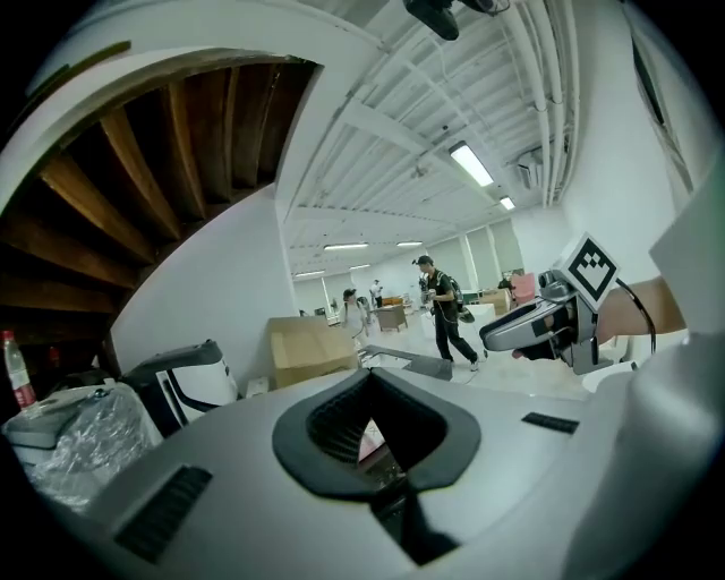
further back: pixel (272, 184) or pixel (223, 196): Pixel (272, 184).
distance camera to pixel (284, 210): 1.85 meters.
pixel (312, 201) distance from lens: 2.22 meters.
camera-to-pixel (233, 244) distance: 1.27 meters.
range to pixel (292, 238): 3.32 meters.
